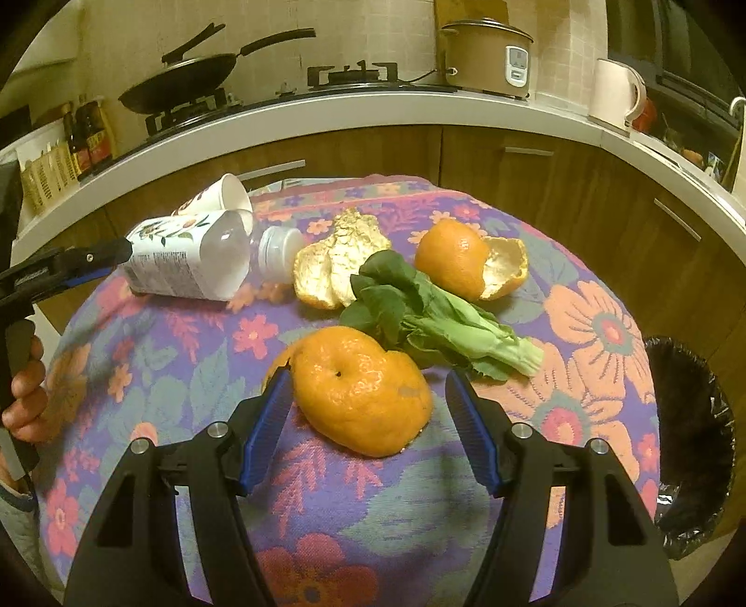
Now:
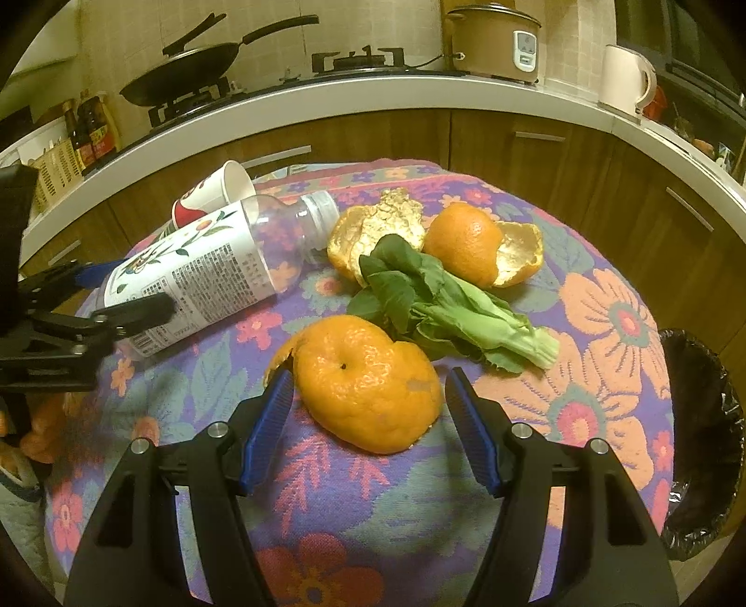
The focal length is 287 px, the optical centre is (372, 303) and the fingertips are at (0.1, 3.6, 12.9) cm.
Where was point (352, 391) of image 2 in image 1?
[347, 396]
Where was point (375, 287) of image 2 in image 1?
[367, 300]
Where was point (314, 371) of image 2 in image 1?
[310, 378]
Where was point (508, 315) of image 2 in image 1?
[494, 326]
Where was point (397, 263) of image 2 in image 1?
[391, 275]
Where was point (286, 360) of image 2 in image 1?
[284, 366]
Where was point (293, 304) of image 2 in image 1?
[289, 316]
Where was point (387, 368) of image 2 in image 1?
[380, 375]
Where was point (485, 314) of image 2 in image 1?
[472, 325]
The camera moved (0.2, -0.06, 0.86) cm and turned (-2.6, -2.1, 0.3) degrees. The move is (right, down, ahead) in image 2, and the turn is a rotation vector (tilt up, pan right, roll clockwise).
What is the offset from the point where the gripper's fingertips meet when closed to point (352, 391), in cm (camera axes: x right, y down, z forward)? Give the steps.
Match in image 1: (347, 396)
Lens distortion: small
Corrected for the turn = (347, 396) rotated by (2.6, 2.1, -0.3) degrees = (358, 382)
Disparity in y = 382 - 391 = -9 px, too small to triangulate
Estimated depth ≈ 10.9 cm
Right of the camera = (x - centre x) * depth / focal length = (352 - 372) * 10.9 / 287 = -0.8 cm
Down from the camera = (y - centre y) * depth / focal length = (391 - 303) * 10.9 / 287 = 3.3 cm
Offset = (right, down, depth) - fingertips = (-0.8, 3.3, 10.9) - (0.1, 3.6, 12.9) = (-0.9, -0.3, -2.0) cm
If I closed now, would that point be between the fingertips? yes
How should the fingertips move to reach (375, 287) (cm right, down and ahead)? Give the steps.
Match in image 1: (367, 300)
Lens distortion: small
Corrected for the turn = (367, 300) rotated by (2.6, 2.1, -0.3) degrees = (377, 287)
Disparity in x = 377 - 375 = 2 px, too small to triangulate
Estimated depth ≈ 14.5 cm
Right of the camera = (x - centre x) * depth / focal length = (375 - 372) * 14.5 / 287 = 0.2 cm
Down from the camera = (y - centre y) * depth / focal length = (287 - 303) * 14.5 / 287 = -0.8 cm
Offset = (right, down, depth) - fingertips = (0.2, -0.8, 14.5) - (0.1, 3.6, 12.9) = (0.1, -4.4, 1.6) cm
If I closed now, would that point be between the fingertips? no
